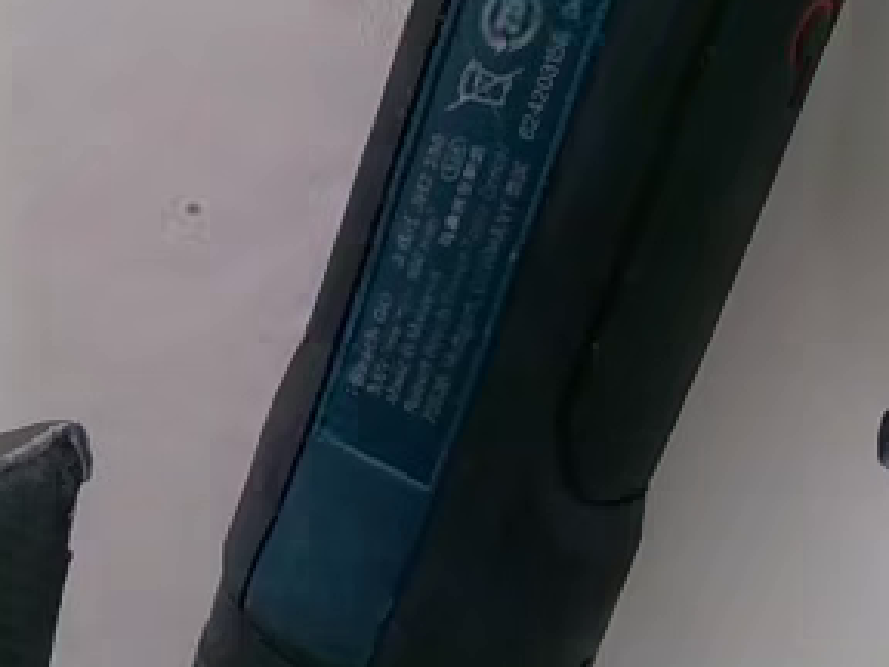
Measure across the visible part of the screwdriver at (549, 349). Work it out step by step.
Real size ≈ 3.6 cm
Edges: (331, 261), (680, 403)
Size in the image = √((680 − 331)² + (403 − 261)²) = 377 px
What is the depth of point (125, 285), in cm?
15.0
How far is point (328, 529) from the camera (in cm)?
11.2
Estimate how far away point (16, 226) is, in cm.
15.4
